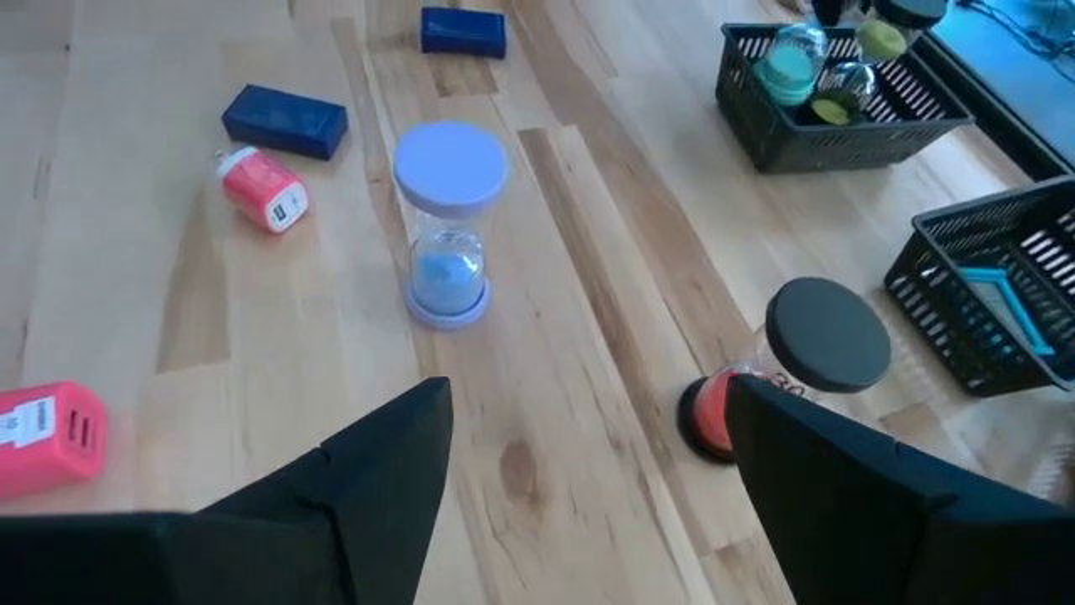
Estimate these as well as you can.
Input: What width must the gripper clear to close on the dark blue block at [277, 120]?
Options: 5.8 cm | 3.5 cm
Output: 3.5 cm
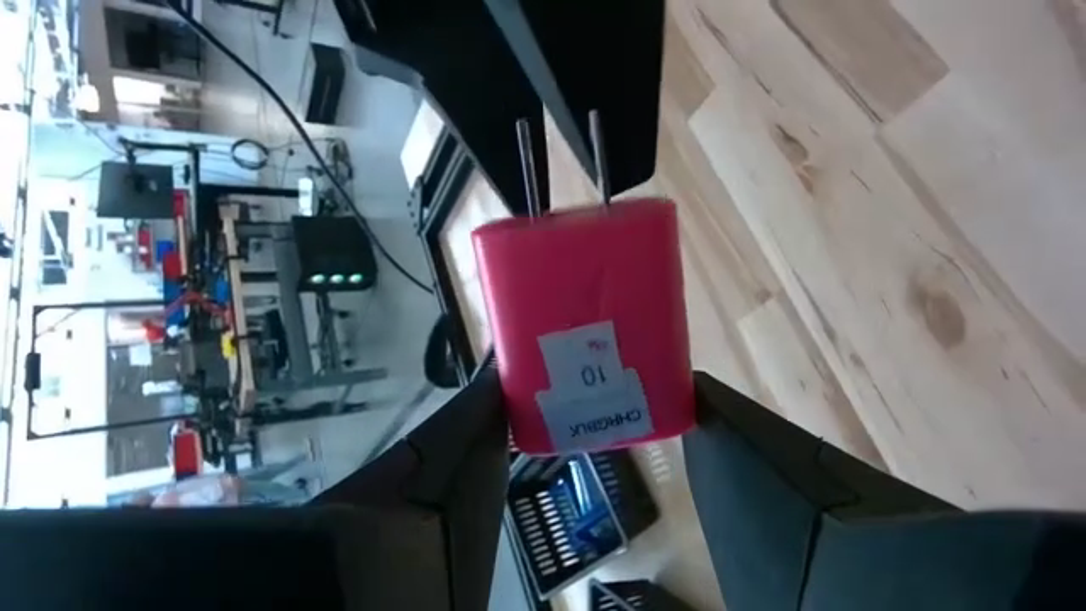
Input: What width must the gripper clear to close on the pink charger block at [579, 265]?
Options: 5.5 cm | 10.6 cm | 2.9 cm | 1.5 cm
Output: 2.9 cm
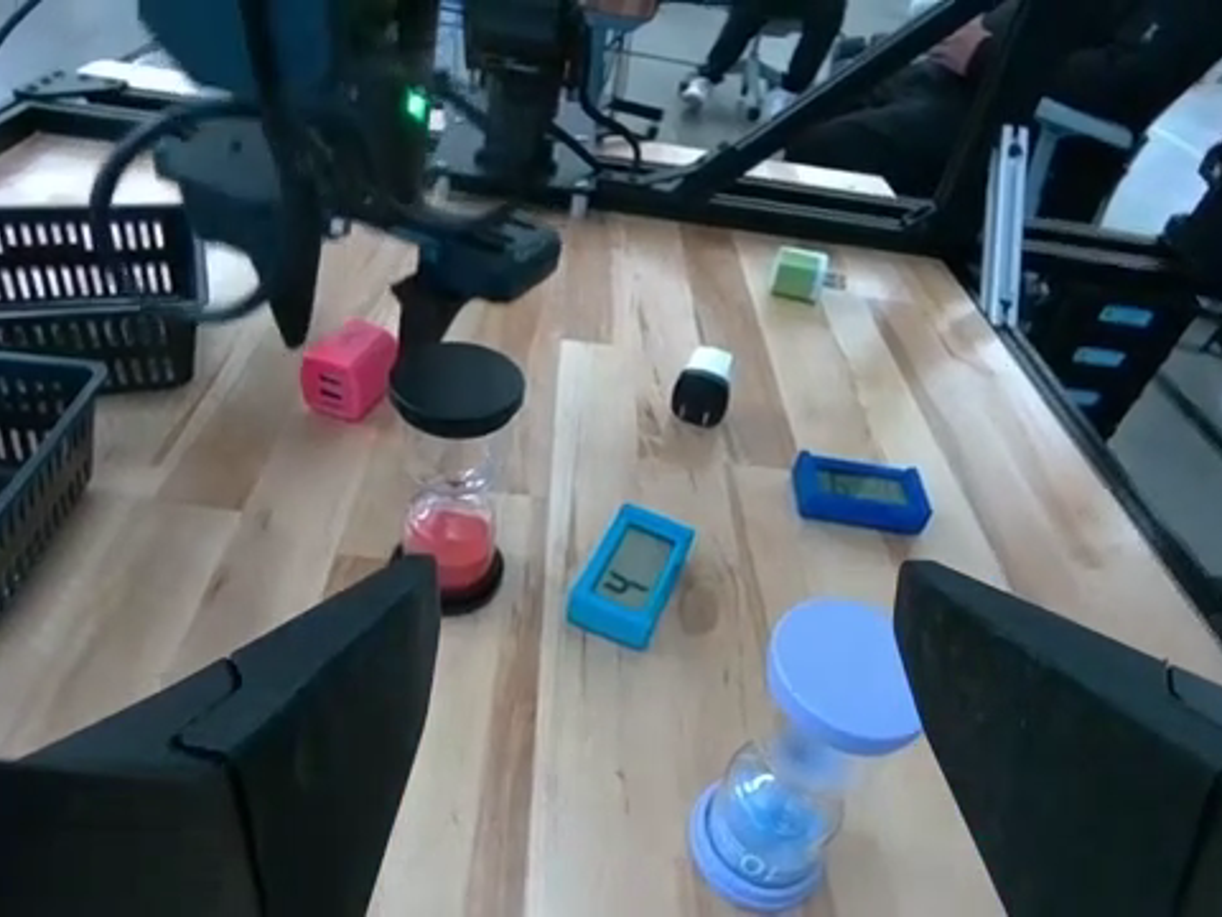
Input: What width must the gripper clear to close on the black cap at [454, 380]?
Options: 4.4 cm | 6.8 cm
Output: 4.4 cm
